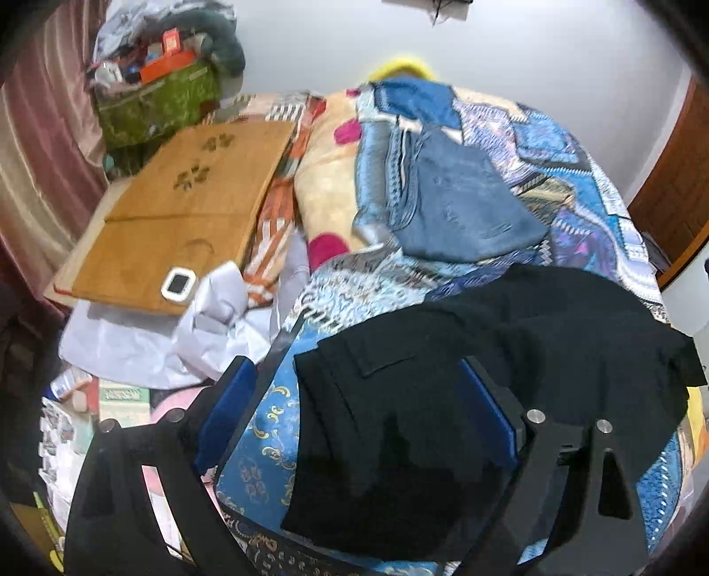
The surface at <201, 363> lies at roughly 25.1 centimeters from the camera.
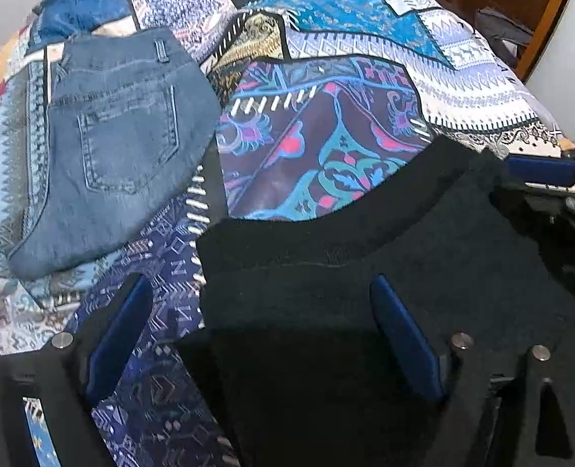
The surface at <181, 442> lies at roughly 11.5 centimeters from the camera.
